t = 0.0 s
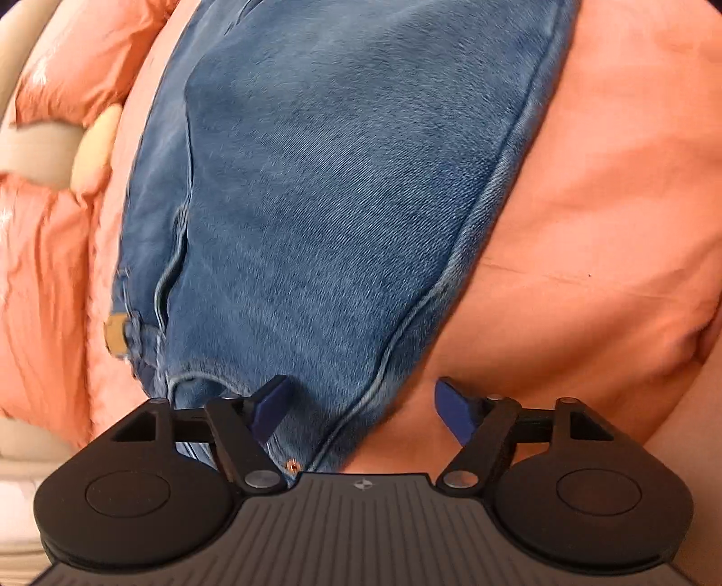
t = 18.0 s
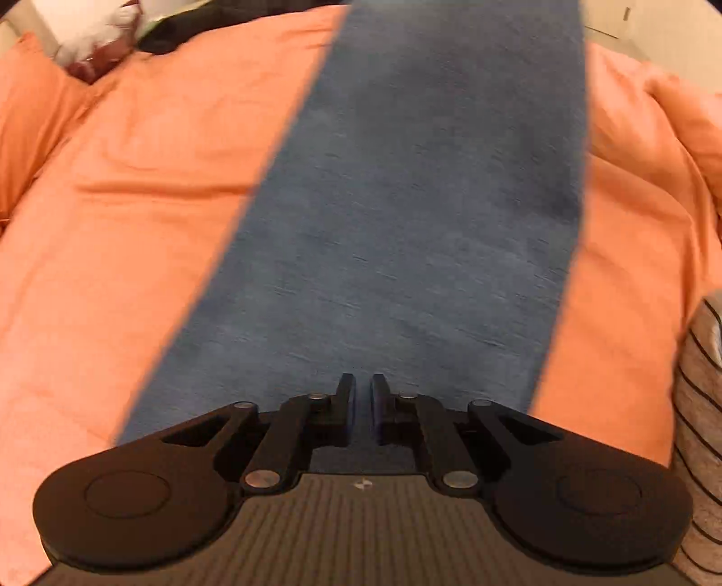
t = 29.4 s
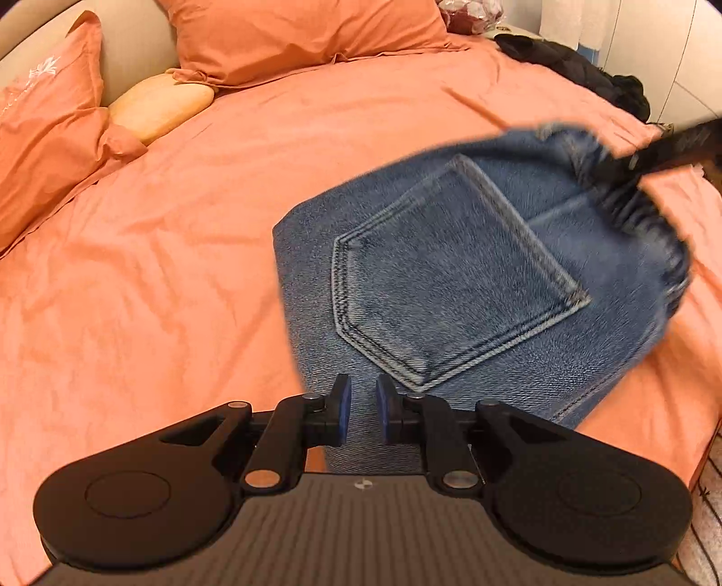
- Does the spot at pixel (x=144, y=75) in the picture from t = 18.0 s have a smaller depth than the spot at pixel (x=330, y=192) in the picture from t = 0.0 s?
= no
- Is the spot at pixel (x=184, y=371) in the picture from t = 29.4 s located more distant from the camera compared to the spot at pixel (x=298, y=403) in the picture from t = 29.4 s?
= yes
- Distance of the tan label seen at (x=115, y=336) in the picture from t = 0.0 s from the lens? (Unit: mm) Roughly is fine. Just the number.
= 307
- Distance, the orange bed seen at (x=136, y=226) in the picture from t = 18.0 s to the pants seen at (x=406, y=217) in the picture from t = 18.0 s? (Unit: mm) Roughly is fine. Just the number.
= 223
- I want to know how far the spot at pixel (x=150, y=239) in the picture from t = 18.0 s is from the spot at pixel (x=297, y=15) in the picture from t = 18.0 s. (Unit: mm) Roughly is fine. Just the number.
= 426
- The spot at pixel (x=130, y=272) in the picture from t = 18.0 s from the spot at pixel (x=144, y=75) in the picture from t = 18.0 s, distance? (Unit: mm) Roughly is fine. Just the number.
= 432
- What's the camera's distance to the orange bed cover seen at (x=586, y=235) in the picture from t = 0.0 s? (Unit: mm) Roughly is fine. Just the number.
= 102
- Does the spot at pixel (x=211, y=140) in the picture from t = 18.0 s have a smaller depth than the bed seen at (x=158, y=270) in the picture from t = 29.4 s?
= yes
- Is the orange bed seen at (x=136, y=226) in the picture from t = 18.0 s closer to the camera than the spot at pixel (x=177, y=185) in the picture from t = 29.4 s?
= yes
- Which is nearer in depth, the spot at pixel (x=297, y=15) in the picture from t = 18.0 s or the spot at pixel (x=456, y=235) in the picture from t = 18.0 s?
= spot at pixel (x=456, y=235) in the picture from t = 18.0 s
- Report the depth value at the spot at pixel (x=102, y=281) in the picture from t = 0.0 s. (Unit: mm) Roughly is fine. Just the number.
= 453
